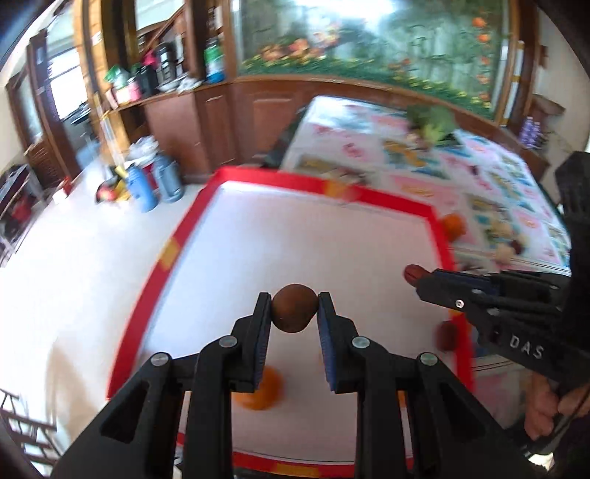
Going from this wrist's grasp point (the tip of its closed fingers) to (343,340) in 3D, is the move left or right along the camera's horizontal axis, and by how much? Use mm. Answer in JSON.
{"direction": "right", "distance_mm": 19}

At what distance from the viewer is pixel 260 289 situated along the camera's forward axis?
180 mm

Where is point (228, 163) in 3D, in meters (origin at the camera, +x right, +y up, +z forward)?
(-0.445, 0.557, 1.469)

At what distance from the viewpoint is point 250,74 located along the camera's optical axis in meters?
1.072

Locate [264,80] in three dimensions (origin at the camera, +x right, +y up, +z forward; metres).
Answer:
(-0.163, 0.940, 1.061)

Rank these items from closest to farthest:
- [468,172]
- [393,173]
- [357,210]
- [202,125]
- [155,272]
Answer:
[155,272] → [357,210] → [393,173] → [468,172] → [202,125]

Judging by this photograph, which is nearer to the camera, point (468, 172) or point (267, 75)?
point (468, 172)

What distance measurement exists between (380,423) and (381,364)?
0.024m

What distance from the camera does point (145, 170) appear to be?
50.25 inches

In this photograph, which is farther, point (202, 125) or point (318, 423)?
point (202, 125)

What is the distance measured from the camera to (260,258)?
0.199 metres

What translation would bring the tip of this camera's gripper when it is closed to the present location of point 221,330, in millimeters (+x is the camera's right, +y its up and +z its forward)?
(-53, -31, 25)

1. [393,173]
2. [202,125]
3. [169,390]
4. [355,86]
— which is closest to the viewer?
[169,390]

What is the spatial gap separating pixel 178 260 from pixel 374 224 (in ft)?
0.667

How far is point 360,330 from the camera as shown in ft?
0.528

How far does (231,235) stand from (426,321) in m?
0.197

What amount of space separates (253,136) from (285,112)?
0.281 meters

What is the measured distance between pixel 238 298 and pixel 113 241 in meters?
1.586

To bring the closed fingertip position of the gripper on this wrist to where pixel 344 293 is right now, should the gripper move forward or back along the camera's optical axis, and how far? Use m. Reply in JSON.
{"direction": "forward", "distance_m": 0.051}

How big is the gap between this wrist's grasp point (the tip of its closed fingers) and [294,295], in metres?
0.024

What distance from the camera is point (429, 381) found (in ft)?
0.165

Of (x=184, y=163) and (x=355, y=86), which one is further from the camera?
(x=184, y=163)

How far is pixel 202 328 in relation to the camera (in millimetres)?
155

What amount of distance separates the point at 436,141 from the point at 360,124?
18.4 cm

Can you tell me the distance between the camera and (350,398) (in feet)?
0.417

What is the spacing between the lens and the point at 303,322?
10.7 centimetres

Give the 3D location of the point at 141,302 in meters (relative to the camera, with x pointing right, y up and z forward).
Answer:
(-0.115, -0.045, 0.141)
